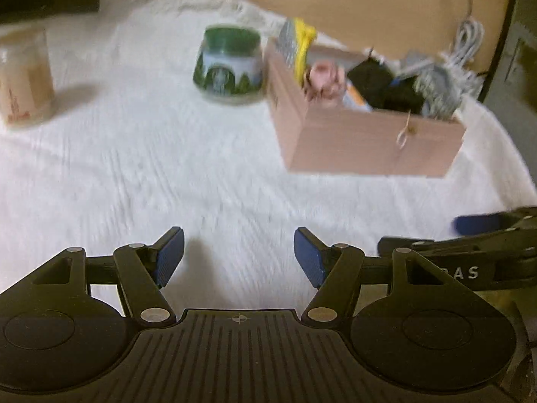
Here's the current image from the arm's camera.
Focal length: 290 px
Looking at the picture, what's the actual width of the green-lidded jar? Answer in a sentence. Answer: The green-lidded jar is approximately 2.8 inches in width.
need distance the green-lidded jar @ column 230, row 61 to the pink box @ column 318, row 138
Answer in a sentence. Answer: Measured point to point, the green-lidded jar @ column 230, row 61 and the pink box @ column 318, row 138 are 5.2 inches apart.
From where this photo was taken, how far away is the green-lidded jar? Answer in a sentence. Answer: Measured from the camera, the green-lidded jar is 11.4 inches away.
